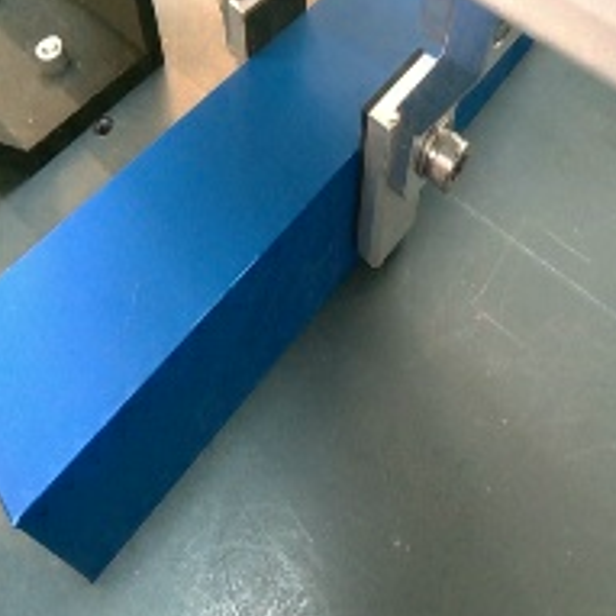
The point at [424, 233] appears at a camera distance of 151 mm.
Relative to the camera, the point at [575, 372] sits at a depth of 132 mm.
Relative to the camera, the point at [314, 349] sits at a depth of 136 mm.
